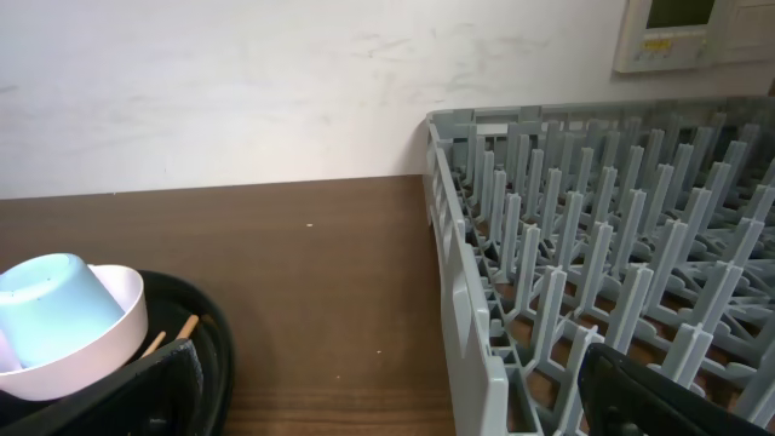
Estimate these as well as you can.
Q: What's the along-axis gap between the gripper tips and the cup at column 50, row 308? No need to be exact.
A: 154 millimetres
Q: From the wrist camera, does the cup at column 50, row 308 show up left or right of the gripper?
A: left
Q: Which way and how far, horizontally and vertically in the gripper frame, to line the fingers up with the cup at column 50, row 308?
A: 241 millimetres left, then 105 millimetres down
